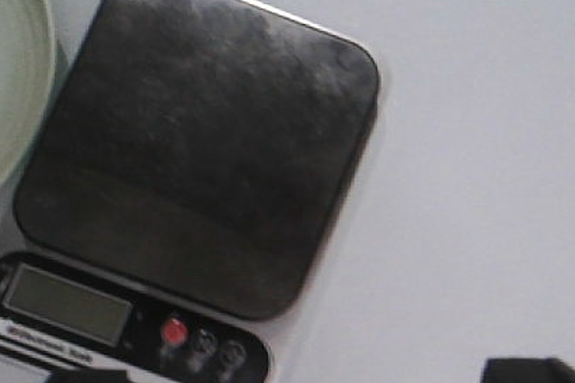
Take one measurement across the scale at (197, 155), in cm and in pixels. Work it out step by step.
True size ~ 13.5 cm
Edge pixels: (35, 144), (315, 250)
Apparent size = sqrt((315 - 35)**2 + (250 - 144)**2) = 299 px
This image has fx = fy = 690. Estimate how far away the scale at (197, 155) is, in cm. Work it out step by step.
Depth = focal length * true size / apparent size = 690 * 13.5 / 299 = 31.2 cm
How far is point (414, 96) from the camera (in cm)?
36.5
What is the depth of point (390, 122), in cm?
36.2
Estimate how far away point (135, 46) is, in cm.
31.8
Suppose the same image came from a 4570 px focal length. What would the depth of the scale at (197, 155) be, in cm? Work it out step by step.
Depth = focal length * true size / apparent size = 4570 * 13.5 / 299 = 206.3 cm
